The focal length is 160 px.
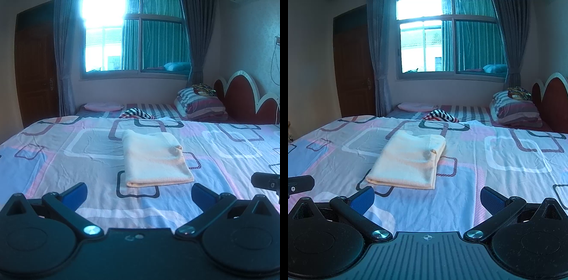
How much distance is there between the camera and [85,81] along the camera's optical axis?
2.199 m

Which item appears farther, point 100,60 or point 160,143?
point 100,60

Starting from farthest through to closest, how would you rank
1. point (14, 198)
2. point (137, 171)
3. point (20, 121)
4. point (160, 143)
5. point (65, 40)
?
1. point (20, 121)
2. point (65, 40)
3. point (160, 143)
4. point (137, 171)
5. point (14, 198)

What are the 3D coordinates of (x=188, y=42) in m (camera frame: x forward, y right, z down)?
(1.929, 0.696, -1.402)

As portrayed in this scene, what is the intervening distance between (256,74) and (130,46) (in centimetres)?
177.7

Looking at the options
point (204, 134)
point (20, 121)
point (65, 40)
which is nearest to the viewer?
point (204, 134)

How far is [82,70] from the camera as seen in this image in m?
2.165

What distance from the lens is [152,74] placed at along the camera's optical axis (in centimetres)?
222.3

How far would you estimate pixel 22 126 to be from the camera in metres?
2.366

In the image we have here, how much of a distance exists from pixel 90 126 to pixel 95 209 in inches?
20.32

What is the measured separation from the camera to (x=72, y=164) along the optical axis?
18.71 inches

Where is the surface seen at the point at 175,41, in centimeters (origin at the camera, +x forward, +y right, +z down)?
(211.8, 53.8, -152.5)

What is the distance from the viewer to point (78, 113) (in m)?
1.958

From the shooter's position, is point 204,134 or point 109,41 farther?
point 109,41

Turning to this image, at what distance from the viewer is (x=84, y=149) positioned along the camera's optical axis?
1.848 feet

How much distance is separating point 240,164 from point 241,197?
0.610 ft

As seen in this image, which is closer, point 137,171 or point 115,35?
point 137,171

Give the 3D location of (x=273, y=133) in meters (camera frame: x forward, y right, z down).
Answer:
(0.785, 0.880, -0.054)

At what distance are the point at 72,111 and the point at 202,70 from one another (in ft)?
6.731

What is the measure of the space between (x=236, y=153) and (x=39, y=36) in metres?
2.820

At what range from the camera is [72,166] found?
0.466m

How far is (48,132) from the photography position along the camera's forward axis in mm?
678

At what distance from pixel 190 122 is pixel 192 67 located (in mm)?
1645
